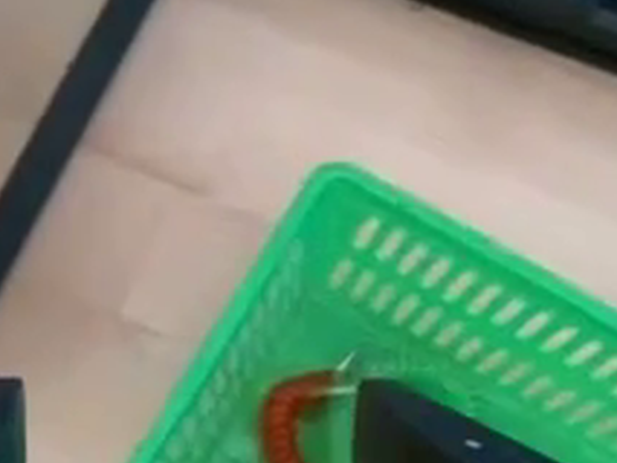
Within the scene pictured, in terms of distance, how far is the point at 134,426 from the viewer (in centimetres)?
27.4

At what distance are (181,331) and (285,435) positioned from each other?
0.04 m

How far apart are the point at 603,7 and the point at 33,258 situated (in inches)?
8.07

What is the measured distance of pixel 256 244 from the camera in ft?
0.99

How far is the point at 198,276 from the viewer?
0.29 meters

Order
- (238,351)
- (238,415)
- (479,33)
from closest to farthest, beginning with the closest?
(238,351) → (238,415) → (479,33)

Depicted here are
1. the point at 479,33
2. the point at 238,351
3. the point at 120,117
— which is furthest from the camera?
the point at 479,33

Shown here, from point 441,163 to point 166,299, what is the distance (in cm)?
10.3

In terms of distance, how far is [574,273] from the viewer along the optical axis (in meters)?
0.32

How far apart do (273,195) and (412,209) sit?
7.0cm

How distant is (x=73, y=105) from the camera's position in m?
0.31

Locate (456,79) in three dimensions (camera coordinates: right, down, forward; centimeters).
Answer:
(4.8, -5.1, 33.8)

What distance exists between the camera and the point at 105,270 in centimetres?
29.0

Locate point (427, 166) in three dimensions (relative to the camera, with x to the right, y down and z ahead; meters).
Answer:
(0.037, -0.021, 0.324)

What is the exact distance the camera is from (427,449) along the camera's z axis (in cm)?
9.1

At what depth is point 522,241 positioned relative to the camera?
320 millimetres

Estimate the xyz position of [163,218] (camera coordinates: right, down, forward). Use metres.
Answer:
(-0.047, -0.004, 0.301)

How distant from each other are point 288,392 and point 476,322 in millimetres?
56

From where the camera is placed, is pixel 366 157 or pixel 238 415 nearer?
pixel 238 415

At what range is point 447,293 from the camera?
0.888 ft

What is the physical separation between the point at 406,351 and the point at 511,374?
30 mm

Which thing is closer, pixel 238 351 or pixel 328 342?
pixel 238 351

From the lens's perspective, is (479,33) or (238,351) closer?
(238,351)
